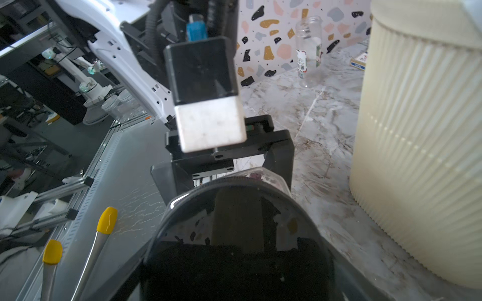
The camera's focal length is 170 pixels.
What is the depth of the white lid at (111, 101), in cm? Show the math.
True span ~ 8.5 cm
Endpoints: (103, 109), (117, 97)
Apparent span = sqrt((117 - 103)**2 + (109 - 97)**2) = 18 px
Depth = focal length * true span / apparent span = 170 * 8.5 / 18 = 80.3 cm
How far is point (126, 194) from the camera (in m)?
0.53
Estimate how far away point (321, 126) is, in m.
0.43
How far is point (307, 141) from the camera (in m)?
0.42
